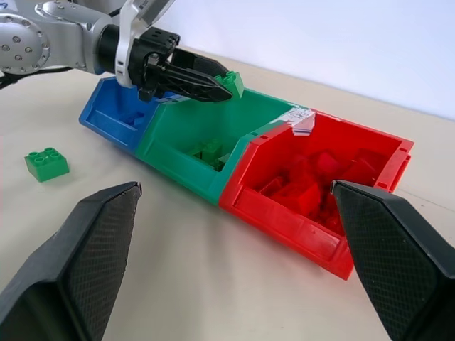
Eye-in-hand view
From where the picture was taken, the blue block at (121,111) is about 40.1 cm away.
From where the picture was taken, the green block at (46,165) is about 30.5 cm away.
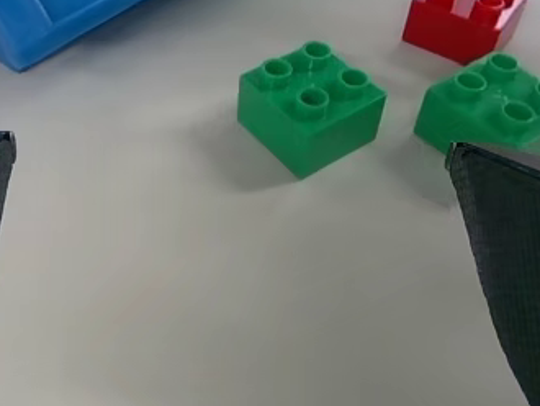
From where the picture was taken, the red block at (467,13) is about 23.1 cm away.
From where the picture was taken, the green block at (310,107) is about 18.8 cm away.
